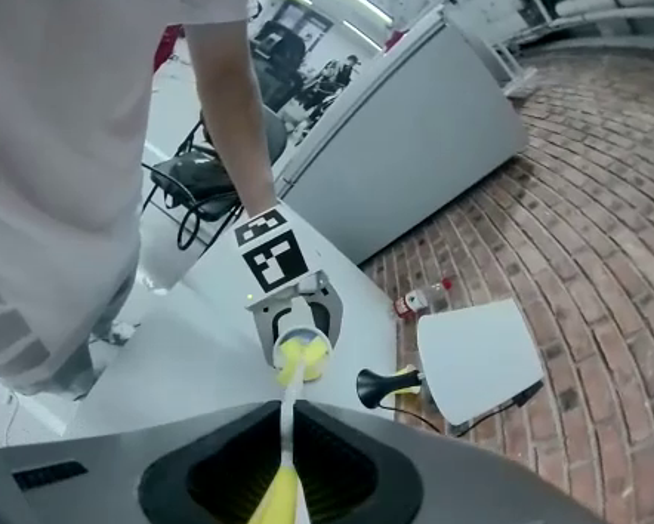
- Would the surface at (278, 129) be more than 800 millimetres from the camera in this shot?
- Yes.
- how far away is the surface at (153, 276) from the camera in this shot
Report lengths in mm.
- About 919 millimetres.
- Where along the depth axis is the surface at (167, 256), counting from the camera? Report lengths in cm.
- About 102.6 centimetres.
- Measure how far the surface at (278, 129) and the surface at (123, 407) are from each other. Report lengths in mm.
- About 1192 millimetres.
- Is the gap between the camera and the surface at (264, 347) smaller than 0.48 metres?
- Yes.
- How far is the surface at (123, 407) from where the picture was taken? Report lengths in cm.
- About 16.9 centimetres.
